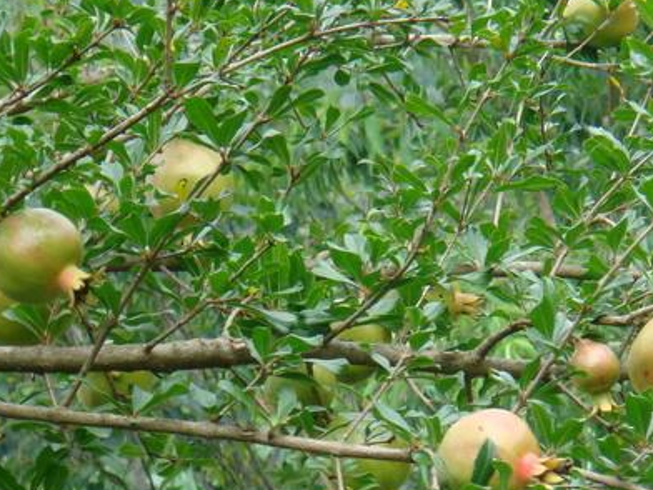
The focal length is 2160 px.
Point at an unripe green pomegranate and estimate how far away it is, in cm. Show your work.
Location: (505, 452)
Opposite edges: (438, 454), (557, 462)
Apparent size = √((557 - 438)² + (462 - 454)²) = 119 px
Physical size ≈ 9.2 cm
Distance from the camera = focal length × physical size / apparent size = 2160 × 9.2 / 119 = 167.0 cm
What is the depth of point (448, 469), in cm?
167.4
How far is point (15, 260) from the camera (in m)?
1.74
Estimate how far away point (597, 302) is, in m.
1.81
